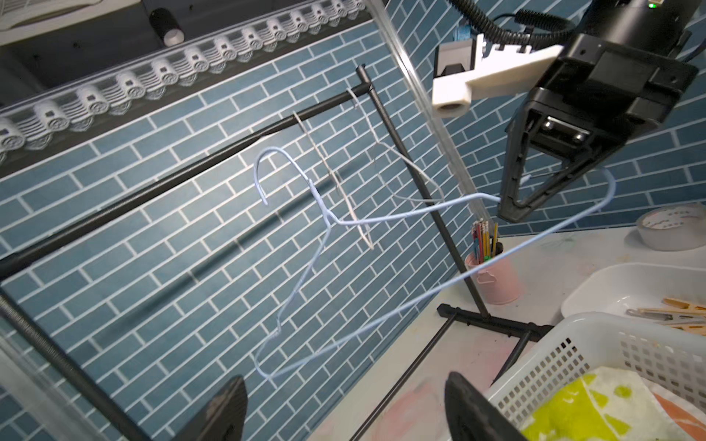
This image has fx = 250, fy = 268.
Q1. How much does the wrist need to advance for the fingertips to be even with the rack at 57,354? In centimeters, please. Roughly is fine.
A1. 14 cm

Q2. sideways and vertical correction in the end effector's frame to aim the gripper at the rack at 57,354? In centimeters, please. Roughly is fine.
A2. left: 34 cm, down: 16 cm

